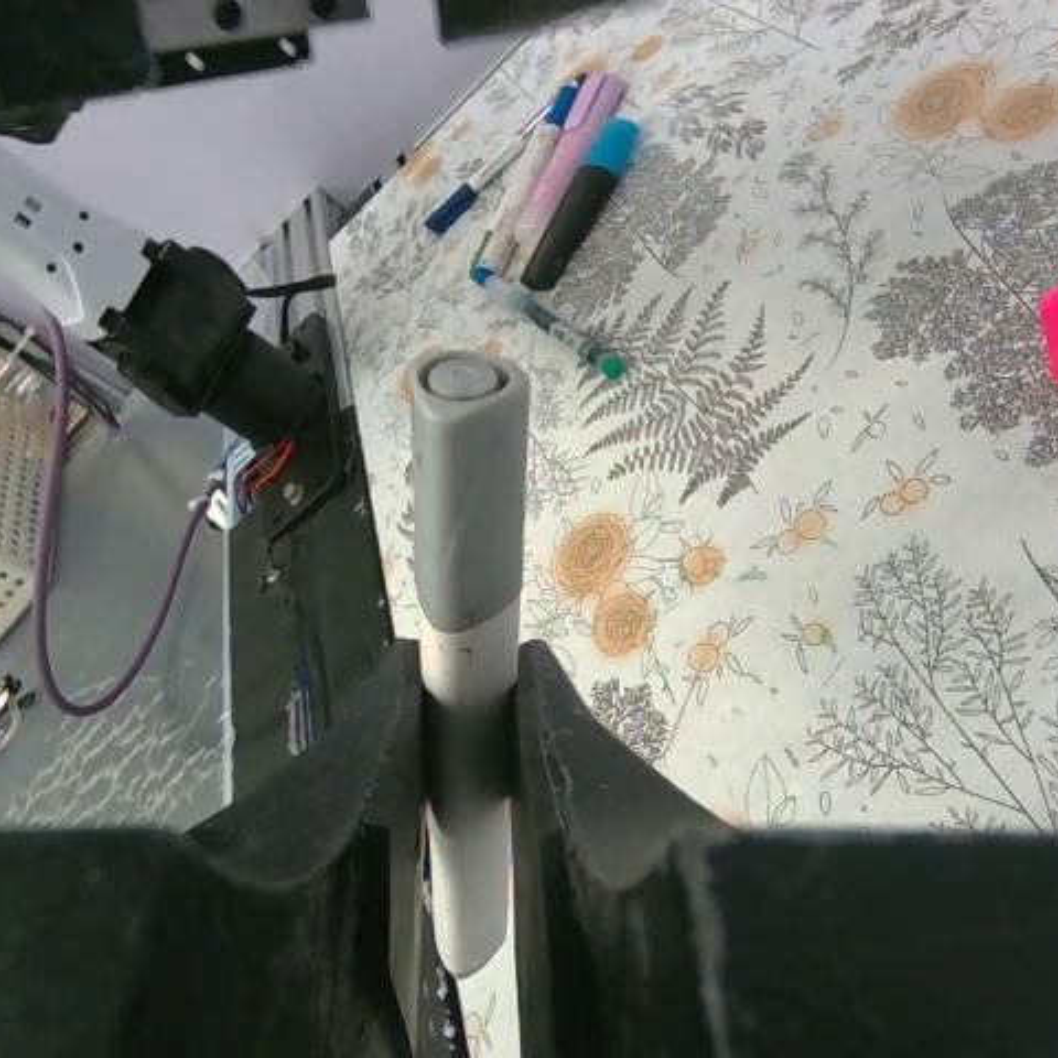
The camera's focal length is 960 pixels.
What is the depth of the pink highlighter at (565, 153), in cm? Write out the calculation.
Actual span: about 11.9 cm
Edges: (514, 239), (613, 75)
Span in the image = sqrt((613 - 514)^2 + (239 - 75)^2) = 192 px
Distance = focal length * actual span / span in the image = 960 * 11.9 / 192 = 59.5 cm
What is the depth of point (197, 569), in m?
0.661
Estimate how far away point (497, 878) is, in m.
0.142
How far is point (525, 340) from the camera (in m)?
0.520
